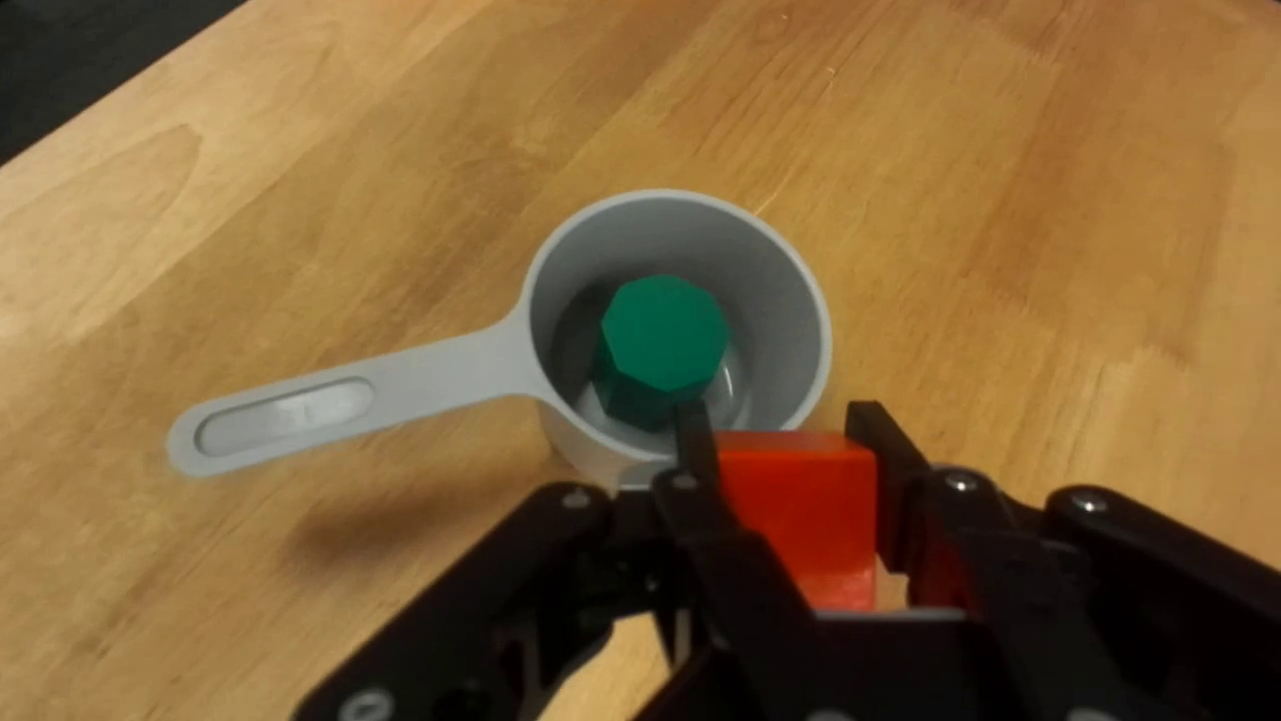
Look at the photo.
| breadth of the green block at (x=665, y=331) | 0.036 metres. |
| the orange block at (x=798, y=477) depth | 0.147 metres. |
| depth reading for the green block at (x=665, y=331) | 0.216 metres. |
